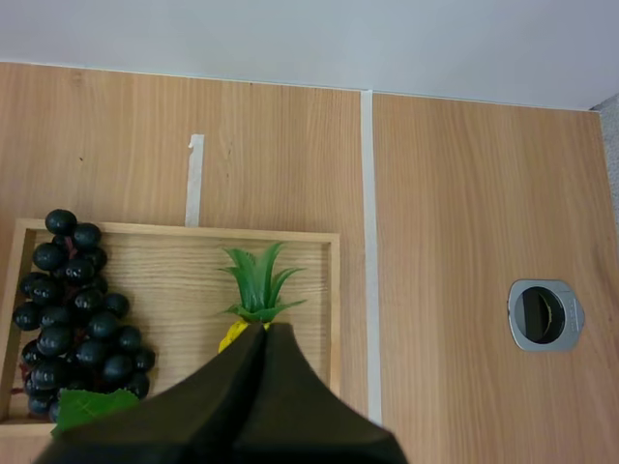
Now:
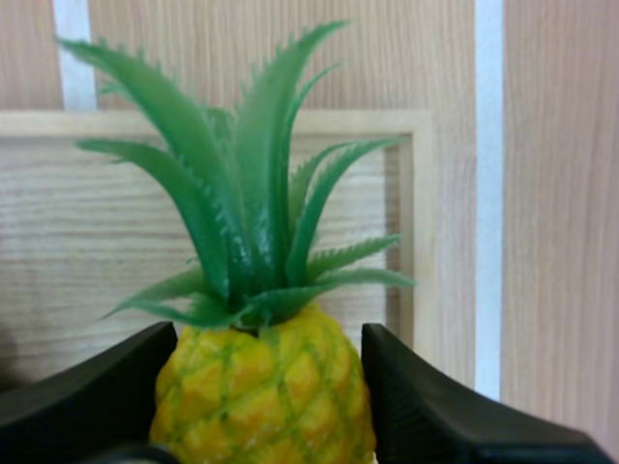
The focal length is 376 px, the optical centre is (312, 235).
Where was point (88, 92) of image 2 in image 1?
[195, 219]
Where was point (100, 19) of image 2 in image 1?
[205, 190]
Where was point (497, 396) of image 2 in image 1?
[379, 375]
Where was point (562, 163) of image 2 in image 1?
[405, 259]
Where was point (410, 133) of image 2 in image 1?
[330, 242]
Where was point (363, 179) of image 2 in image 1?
[311, 261]
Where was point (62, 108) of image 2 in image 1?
[184, 226]
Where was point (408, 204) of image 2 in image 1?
[330, 271]
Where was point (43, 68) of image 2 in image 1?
[179, 207]
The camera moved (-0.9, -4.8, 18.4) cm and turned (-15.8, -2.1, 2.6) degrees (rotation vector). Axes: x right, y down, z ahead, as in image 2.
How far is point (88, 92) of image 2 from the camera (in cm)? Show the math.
In image 1: (195, 219)
Lens distortion: small
Without the rotation = (195, 219) rotated by (15.8, 2.1, -2.6) degrees = (202, 117)
Parallax in x = 202 - 88 = 114 px
Pixels from centre = 202 - 312 = -110 px
Depth = (focal length · move right - pixels from centre · move ahead) / parallax = (376 · (-0.9) - (-110) · 18.4) / 114 = (-338.4 - (-2024)) / 114 = 1685.6 / 114 = 14.8 cm
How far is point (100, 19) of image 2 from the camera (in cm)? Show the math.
In image 1: (205, 190)
Lens distortion: small
Without the rotation = (205, 190) rotated by (15.8, 2.1, -2.6) degrees = (208, 85)
Parallax in x = 208 - 100 = 108 px
Pixels from centre = 208 - 312 = -104 px
Depth = (focal length · move right - pixels from centre · move ahead) / parallax = (376 · (-0.9) - (-104) · 18.4) / 108 = (-338.4 - (-1913.6)) / 108 = 1575.2 / 108 = 14.6 cm
